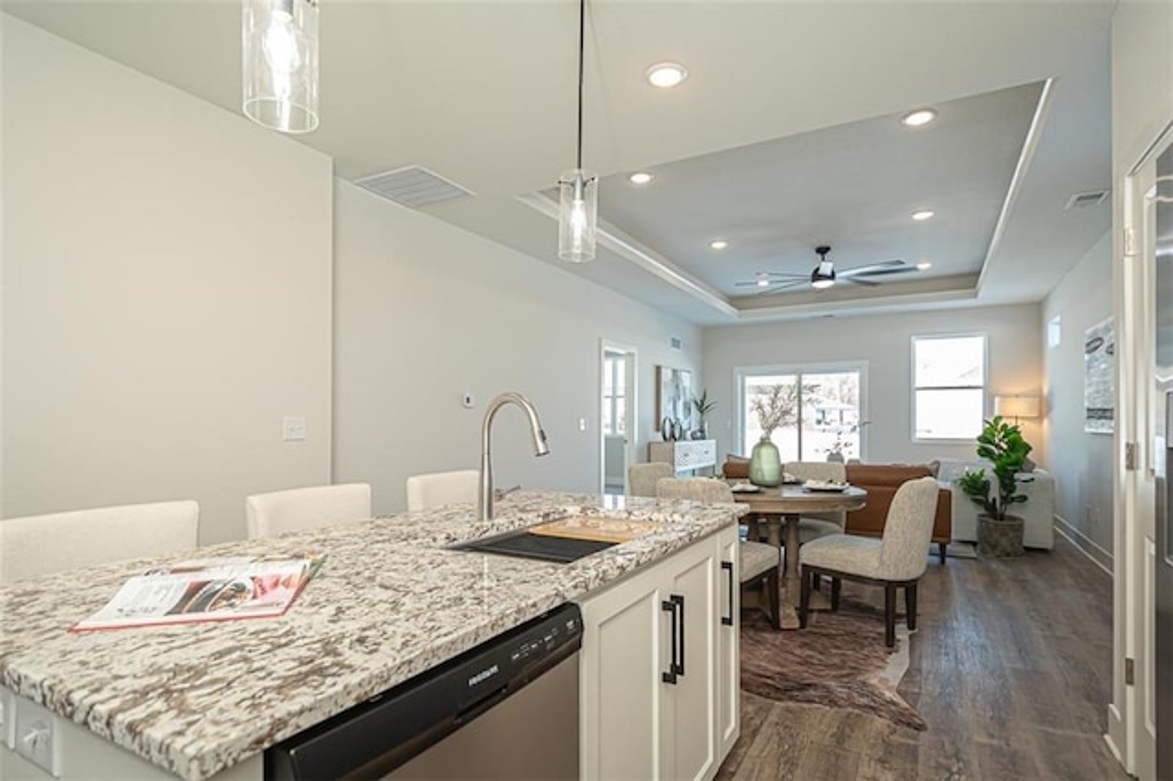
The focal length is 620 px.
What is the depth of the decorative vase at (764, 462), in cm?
414.8
